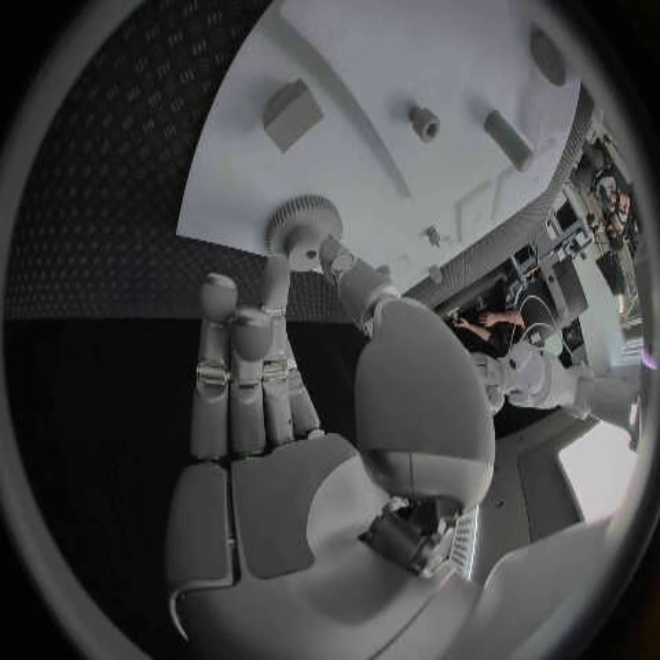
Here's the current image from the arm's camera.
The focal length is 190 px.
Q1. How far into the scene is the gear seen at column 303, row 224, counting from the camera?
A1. That's 120 millimetres.

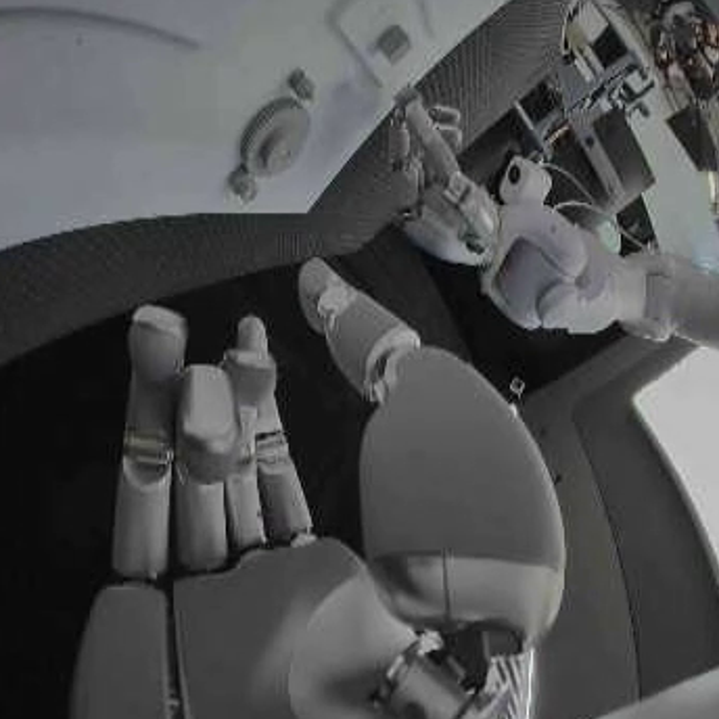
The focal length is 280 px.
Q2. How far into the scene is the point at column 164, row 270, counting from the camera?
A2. That's 225 millimetres.

